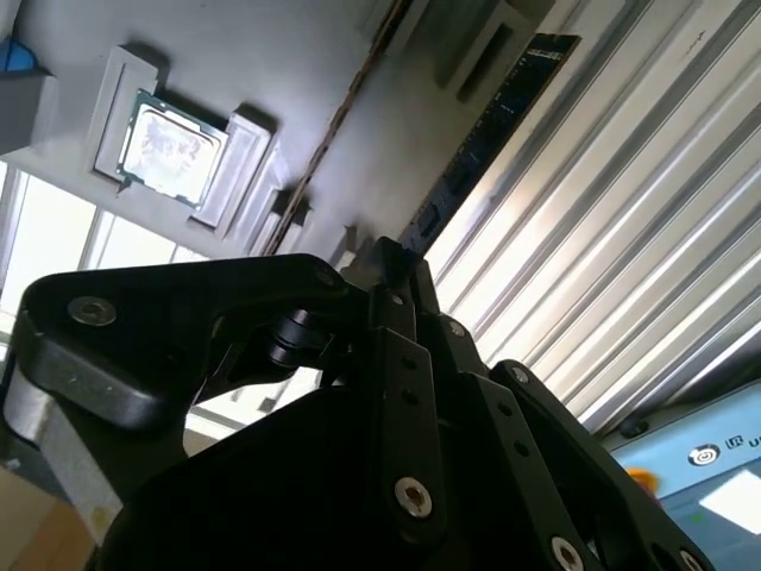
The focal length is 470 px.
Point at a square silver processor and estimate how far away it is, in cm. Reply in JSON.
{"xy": [173, 151], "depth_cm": 19.1}
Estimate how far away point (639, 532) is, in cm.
7.6
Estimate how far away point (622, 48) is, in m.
0.195
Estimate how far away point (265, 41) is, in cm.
18.3
